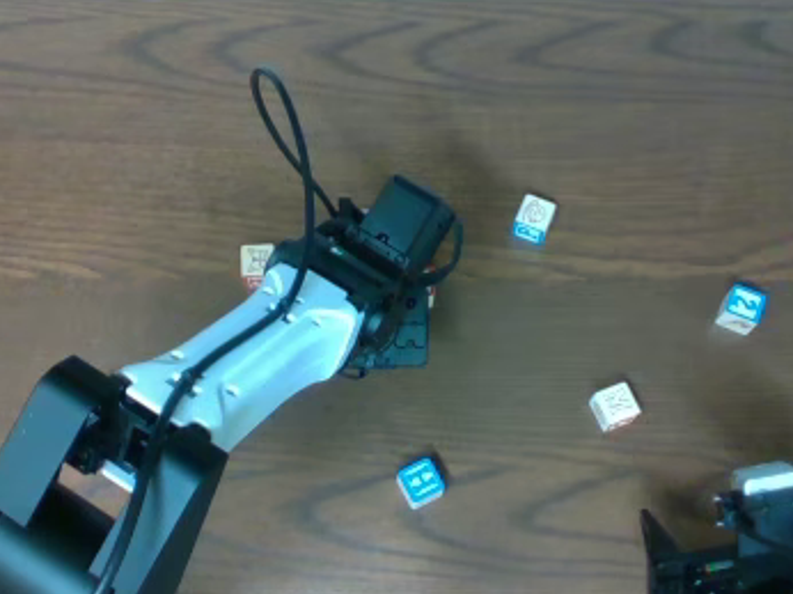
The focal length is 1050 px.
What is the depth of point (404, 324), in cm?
83.0
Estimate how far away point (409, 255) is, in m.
0.730
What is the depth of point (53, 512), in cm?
49.6
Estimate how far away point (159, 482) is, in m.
0.466
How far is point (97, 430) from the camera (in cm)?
50.8
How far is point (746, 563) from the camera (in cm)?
71.9
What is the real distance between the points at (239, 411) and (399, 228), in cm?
23.0
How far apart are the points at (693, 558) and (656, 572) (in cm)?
2.7
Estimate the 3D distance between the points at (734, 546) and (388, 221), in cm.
33.1
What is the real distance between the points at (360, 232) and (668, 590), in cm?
33.3
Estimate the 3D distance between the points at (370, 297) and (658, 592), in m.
0.308
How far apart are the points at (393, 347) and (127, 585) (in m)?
0.393
